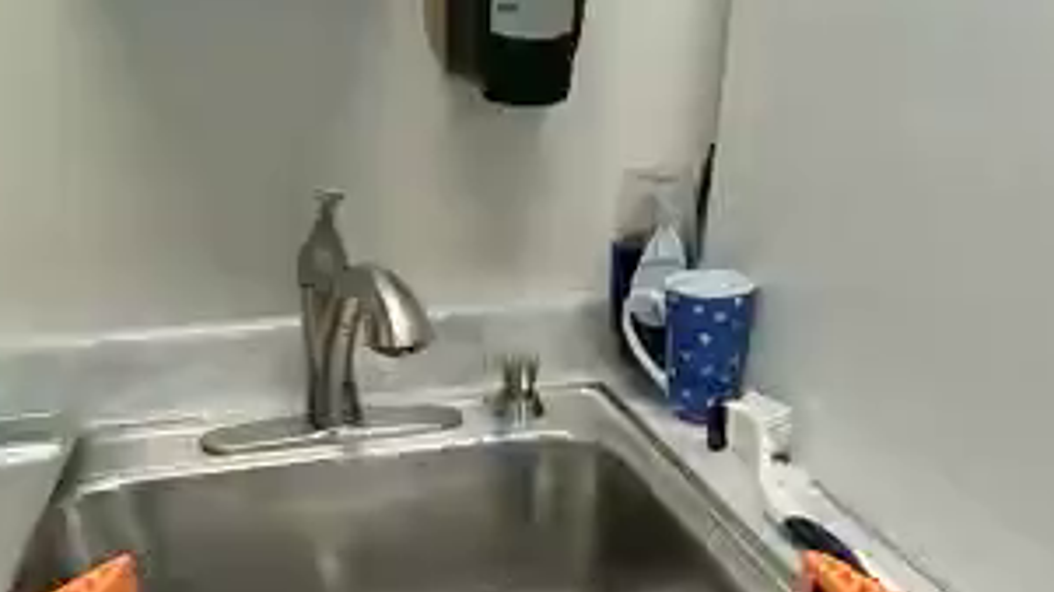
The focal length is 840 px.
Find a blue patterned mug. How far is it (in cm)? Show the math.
Location: (705, 303)
Edge pixels: (667, 289), (741, 382)
Size in the image = sqrt((741 - 667)^2 + (382 - 289)^2) = 119 px
Actual size: about 12.1 cm
Distance from the camera = focal length * actual size / size in the image = 840 * 12.1 / 119 = 85.4 cm
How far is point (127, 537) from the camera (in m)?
0.779
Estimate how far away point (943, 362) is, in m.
0.601
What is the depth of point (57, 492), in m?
0.736
